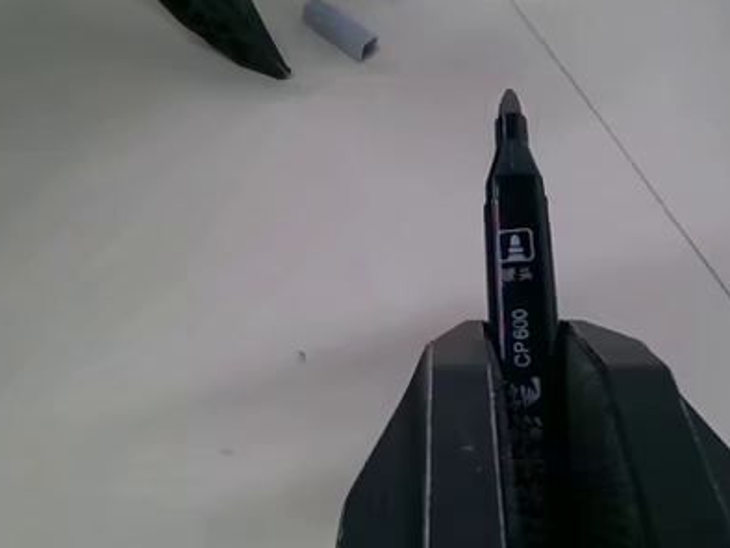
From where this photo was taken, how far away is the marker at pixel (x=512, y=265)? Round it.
9 cm or so.
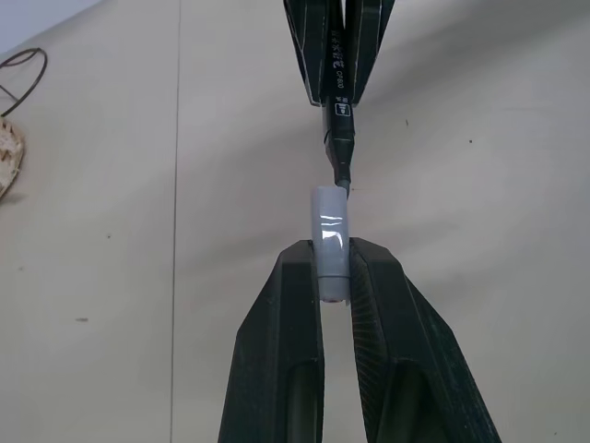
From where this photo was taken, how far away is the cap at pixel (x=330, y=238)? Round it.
10 cm or so.
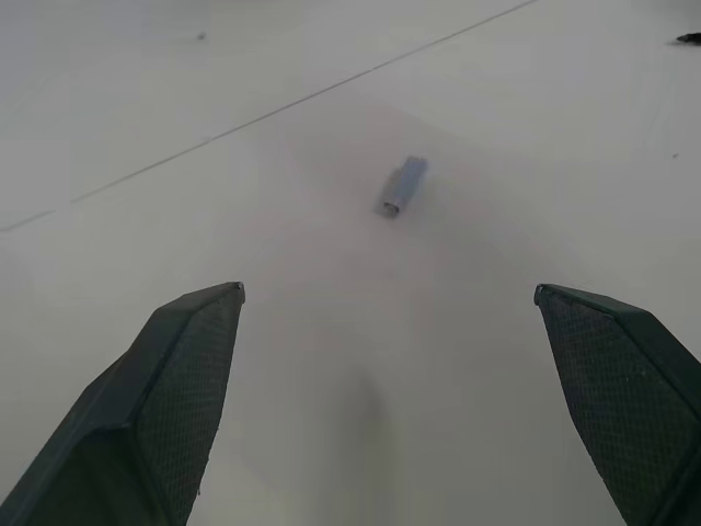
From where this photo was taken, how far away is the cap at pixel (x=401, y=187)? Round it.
20 cm or so.
